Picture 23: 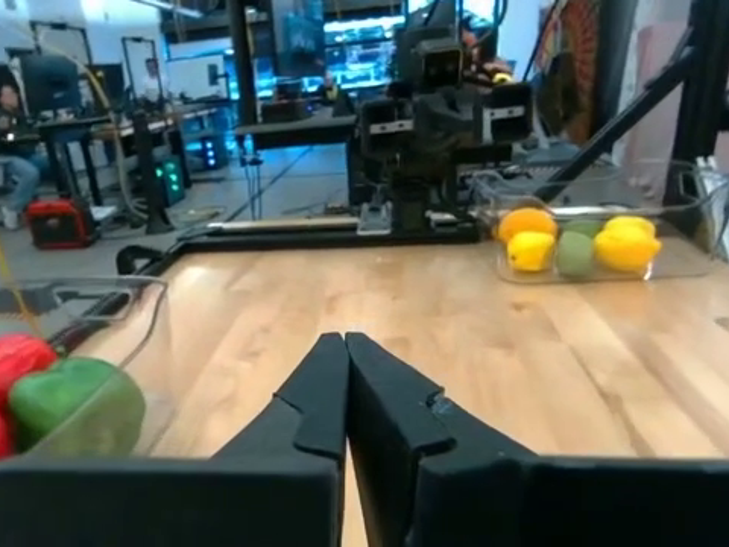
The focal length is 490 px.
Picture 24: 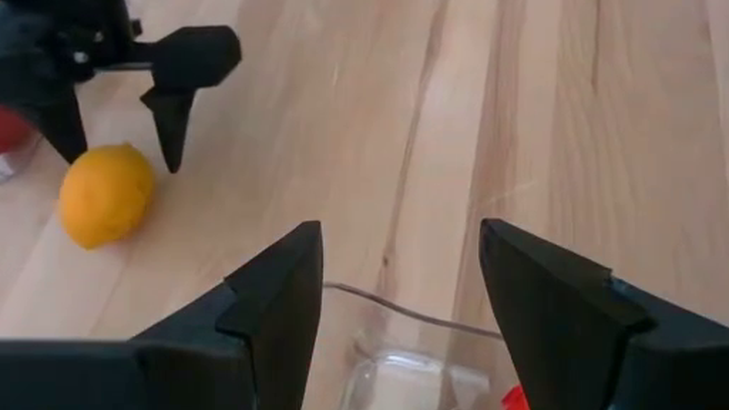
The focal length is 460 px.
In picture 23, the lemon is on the right.
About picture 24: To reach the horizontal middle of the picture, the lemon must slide right.
